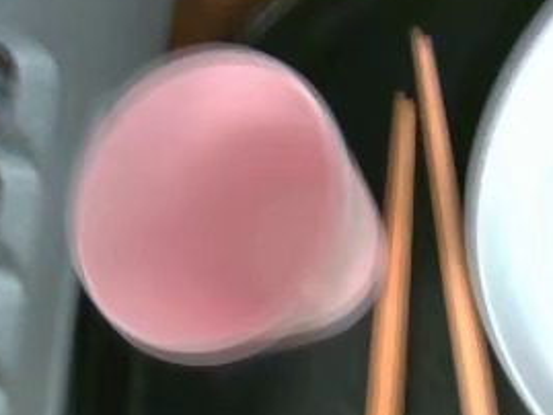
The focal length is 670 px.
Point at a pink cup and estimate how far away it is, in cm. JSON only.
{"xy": [227, 231], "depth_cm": 17.0}
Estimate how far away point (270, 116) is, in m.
0.16
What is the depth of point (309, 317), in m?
0.20
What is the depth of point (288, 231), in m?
0.16
